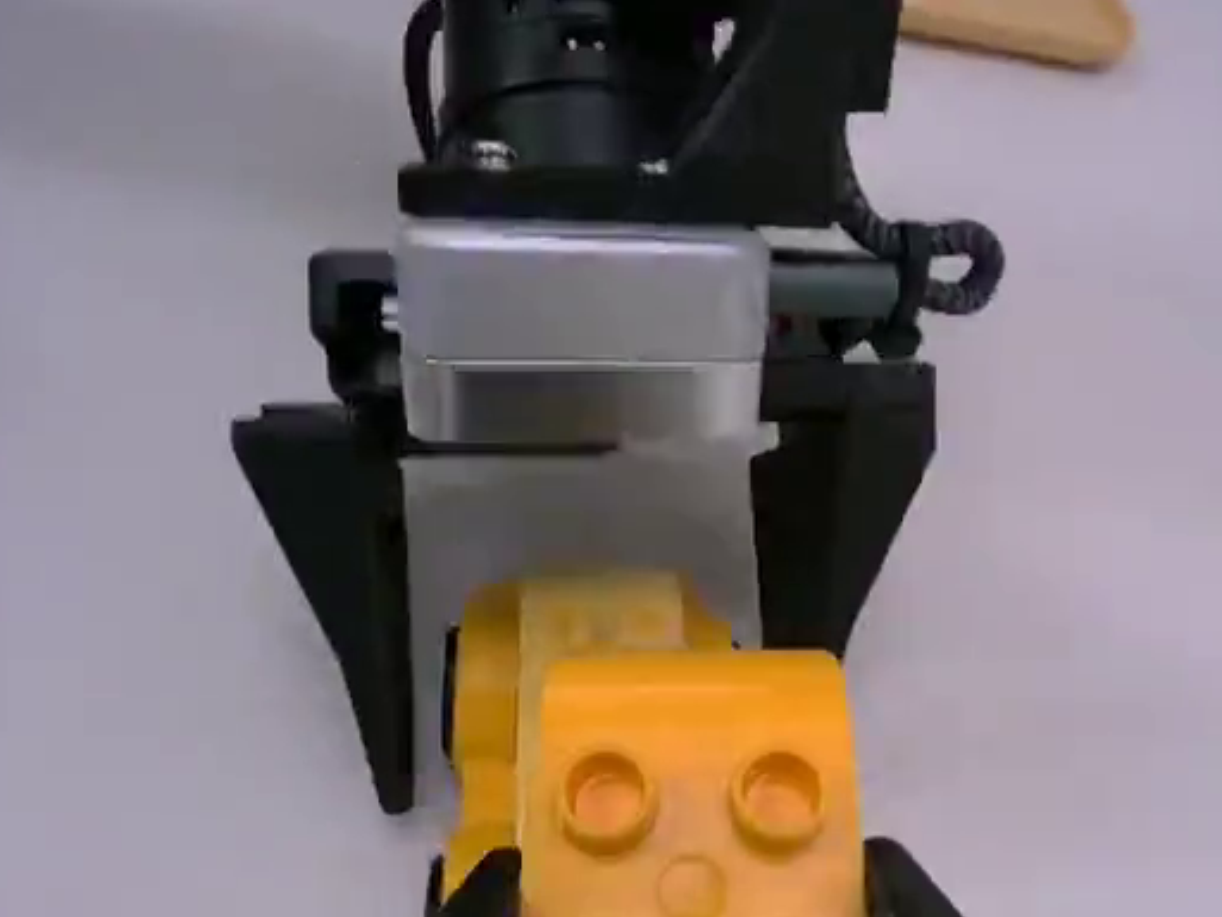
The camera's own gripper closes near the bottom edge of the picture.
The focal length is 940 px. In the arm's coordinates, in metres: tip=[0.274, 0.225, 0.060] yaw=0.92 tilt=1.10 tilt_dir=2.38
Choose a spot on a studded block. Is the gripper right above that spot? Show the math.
Studded block: pixel (694, 891)
Going straight down, the gripper lands at: (703, 898)
Offset right in the image: about -0.002 m
Offset up in the image: about -0.002 m
Image right, in the arm's axes = (cos(yaw), sin(yaw)) = (cos(0.92), sin(0.92)) = (0.606, 0.796)
Image up, in the arm's axes = (-sin(yaw), cos(yaw)) = (-0.796, 0.606)
Move = offset right * image right + offset up * image up = -0.002 * (0.606, 0.796) + (-0.002) * (-0.796, 0.606) = (0.000, -0.003) m
Target = tip + move = (0.274, 0.225) + (0.000, -0.003) = (0.274, 0.222) m
Distance to move = sqrt(0.000^2 + (-0.003)^2) = 0.003 m
Lined up (within 0.02 m)? 0.003 < 0.02, so yes
